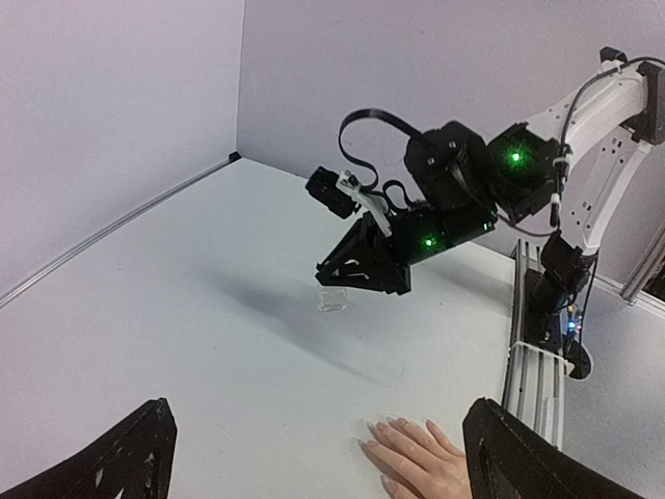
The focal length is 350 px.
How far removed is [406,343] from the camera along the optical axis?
0.478m

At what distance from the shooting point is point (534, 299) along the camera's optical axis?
54.1 centimetres

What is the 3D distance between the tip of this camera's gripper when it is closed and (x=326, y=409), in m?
0.324

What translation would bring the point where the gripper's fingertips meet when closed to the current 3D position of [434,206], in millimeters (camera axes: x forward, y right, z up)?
(211, 99, 85)

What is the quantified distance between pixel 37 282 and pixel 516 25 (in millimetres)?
959

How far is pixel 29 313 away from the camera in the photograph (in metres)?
0.404

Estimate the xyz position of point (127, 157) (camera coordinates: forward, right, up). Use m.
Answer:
(0.607, -0.384, 0.167)

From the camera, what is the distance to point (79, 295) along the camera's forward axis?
1.487 feet

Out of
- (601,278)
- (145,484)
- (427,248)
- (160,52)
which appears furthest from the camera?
(601,278)

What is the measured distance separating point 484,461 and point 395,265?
0.884 feet

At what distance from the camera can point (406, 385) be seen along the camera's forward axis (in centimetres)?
42.2

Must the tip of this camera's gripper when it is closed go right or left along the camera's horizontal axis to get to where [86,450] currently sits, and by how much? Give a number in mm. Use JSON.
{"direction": "left", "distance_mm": 57}

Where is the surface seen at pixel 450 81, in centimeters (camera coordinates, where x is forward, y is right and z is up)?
(61.4, 24.8, 31.6)

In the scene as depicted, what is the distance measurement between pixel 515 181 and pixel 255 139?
73.2cm

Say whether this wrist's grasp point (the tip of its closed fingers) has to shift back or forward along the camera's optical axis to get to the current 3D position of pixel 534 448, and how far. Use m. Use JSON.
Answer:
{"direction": "back", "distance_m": 0.030}

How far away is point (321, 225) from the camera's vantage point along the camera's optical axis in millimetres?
686

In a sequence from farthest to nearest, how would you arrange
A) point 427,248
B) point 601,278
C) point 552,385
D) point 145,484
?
point 601,278 > point 552,385 > point 427,248 > point 145,484

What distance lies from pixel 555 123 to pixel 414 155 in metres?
0.170

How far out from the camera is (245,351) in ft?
1.426

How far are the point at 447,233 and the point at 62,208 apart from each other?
23.93 inches

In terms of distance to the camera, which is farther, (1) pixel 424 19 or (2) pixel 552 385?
(1) pixel 424 19

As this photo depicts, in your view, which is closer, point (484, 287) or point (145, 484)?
point (145, 484)

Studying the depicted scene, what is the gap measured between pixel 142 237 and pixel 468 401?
58.8cm

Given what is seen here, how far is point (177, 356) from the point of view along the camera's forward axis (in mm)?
411

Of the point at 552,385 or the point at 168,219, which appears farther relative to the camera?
the point at 168,219

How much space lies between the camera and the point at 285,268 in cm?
57.2

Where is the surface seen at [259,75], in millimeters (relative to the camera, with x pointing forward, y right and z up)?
(797, -159, 413)
